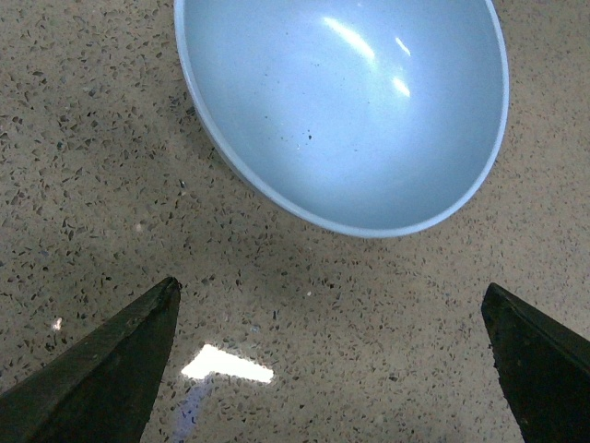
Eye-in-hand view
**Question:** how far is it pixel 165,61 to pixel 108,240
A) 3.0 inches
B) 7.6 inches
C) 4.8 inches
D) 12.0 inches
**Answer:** A

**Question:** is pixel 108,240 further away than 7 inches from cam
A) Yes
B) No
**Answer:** B

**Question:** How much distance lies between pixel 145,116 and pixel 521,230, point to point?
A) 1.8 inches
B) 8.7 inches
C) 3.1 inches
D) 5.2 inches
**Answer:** B

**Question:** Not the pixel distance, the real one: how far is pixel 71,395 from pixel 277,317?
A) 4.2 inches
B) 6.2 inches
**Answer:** A

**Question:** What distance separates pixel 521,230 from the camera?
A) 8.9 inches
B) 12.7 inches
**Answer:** A

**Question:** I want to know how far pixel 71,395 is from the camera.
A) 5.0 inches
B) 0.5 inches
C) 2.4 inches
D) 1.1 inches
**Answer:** C

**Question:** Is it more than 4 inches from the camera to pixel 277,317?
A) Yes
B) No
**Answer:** A

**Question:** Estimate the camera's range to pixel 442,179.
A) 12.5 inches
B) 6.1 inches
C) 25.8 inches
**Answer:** B

